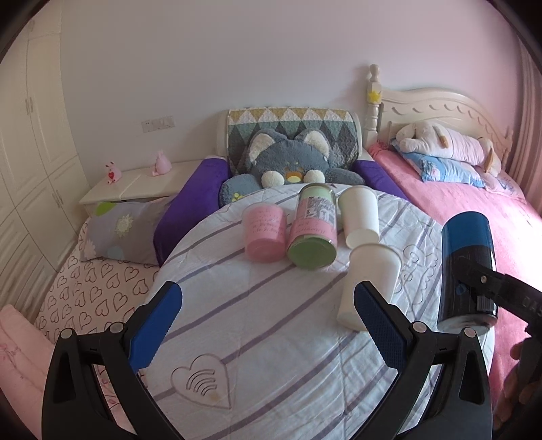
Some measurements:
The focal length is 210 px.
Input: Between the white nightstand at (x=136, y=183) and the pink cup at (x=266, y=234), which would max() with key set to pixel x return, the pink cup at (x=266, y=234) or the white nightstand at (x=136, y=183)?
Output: The pink cup.
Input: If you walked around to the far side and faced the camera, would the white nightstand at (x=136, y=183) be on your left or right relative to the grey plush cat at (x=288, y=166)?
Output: Right.
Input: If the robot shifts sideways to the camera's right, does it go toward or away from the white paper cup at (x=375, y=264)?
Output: Toward.
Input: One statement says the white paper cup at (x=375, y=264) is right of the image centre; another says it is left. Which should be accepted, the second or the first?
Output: The first.
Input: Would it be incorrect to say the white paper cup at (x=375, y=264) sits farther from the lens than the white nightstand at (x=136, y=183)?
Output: Yes.
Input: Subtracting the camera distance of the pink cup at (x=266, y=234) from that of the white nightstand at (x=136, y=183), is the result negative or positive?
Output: Positive.
